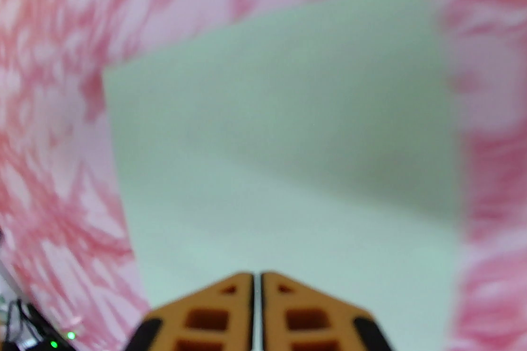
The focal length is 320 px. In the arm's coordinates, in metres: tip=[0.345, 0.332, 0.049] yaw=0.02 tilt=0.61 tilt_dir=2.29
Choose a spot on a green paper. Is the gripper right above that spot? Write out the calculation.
Green paper: pixel (289, 141)
Spot straight below the gripper: (313, 236)
Gap right in the image ≈ -0.011 m
Gap up in the image ≈ 0.044 m
Image right, in the arm's axes = (cos(yaw), sin(yaw)) = (cos(0.02), sin(0.02)) = (1.000, 0.020)
Image up, in the arm's axes = (-sin(yaw), cos(yaw)) = (-0.020, 1.000)
Move = gap right × image right + gap up × image up = -0.011 × (1.000, 0.020) + 0.044 × (-0.020, 1.000) = (-0.012, 0.044) m
New position = tip + move = (0.345, 0.332) + (-0.012, 0.044) = (0.333, 0.376) m
Distance to move = √((-0.012)² + 0.044²) = 0.046 m
Lined up (within 0.02 m)? 0.046 ≥ 0.02, so no
